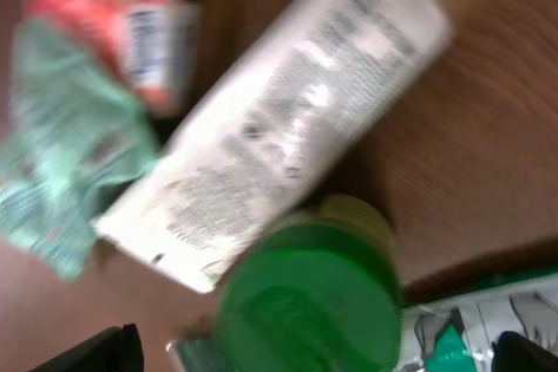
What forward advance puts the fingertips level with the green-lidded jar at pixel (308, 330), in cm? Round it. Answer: about 3 cm
